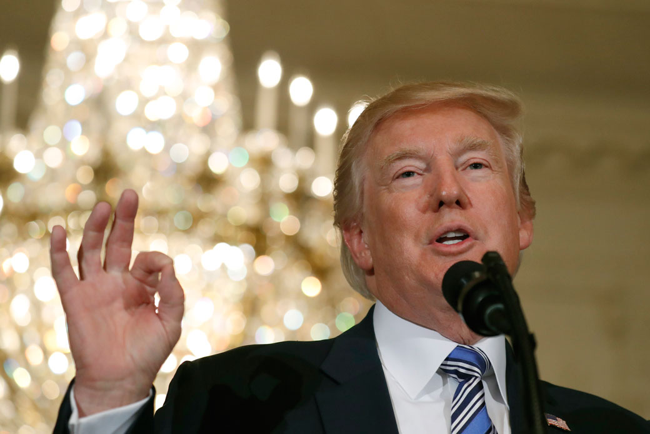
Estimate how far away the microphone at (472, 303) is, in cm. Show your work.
Edge pixels: (454, 264), (496, 336)
Actual span across the line of sight ≈ 11.0 cm
Span in pixels = √((496 - 454)² + (336 - 264)²) = 83 px
Focal length ≈ 1610 px
Depth = focal length · actual span / span in pixels = 1610 · 11.0 / 83 = 213.4 cm
